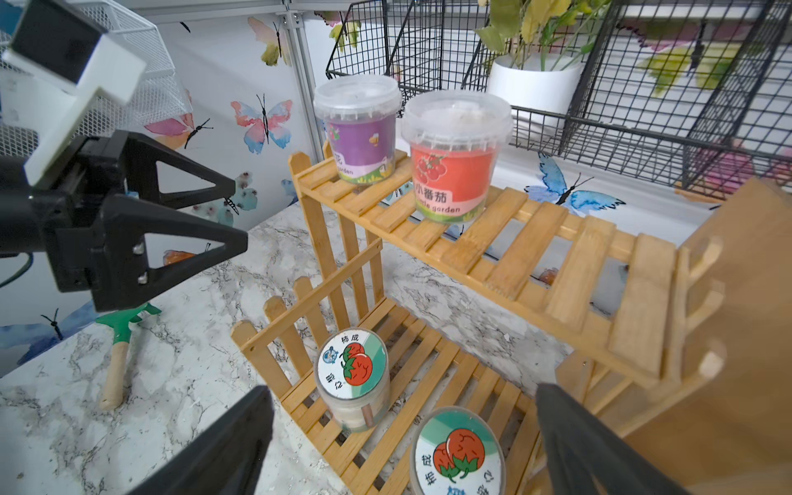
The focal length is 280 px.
The forward offset of the teal-and-white red-fruit lid at (353,354) from the gripper's fingertips along the tool axis is 17 cm.
The teal-and-white red-fruit lid at (353,354) lies to the gripper's left.
